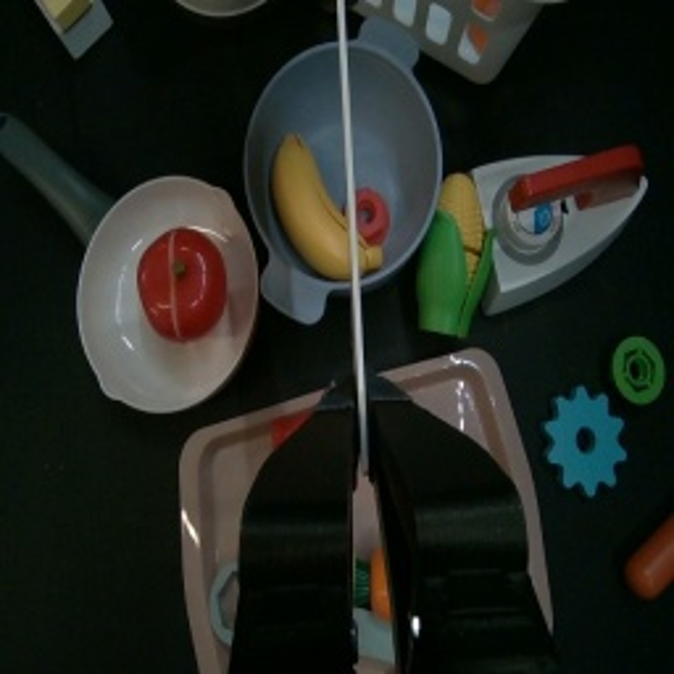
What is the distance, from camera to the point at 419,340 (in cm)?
29.2

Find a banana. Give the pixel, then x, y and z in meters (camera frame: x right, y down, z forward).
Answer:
(317, 209), at (-0.014, -0.061, 0.266)

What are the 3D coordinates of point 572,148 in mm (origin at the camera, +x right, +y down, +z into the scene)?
(178, -106, 312)

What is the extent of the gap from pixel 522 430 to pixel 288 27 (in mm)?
290

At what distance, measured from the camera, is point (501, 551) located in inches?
2.81

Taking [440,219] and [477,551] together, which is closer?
[477,551]

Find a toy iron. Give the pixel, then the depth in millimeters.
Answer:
(564, 214), 275 millimeters

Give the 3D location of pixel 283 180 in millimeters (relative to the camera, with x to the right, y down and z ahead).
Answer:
(-37, -76, 272)

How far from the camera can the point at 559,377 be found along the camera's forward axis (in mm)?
289

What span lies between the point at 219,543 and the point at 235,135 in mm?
222

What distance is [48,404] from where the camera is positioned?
287 millimetres

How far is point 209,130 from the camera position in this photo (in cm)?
31.6

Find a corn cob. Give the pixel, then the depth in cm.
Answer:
(454, 251), 25.1 cm

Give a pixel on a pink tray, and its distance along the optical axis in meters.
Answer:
(238, 477), 0.278 meters

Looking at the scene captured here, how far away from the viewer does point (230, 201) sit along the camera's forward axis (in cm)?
27.3

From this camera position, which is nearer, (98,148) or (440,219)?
(440,219)

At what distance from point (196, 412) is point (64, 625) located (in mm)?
129

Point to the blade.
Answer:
[348, 214]

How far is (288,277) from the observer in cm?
24.3

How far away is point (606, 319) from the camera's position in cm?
29.6

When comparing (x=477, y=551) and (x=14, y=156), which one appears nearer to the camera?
(x=477, y=551)

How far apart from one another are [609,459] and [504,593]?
0.257 meters

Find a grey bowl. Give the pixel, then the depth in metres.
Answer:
(285,119), 0.278 metres
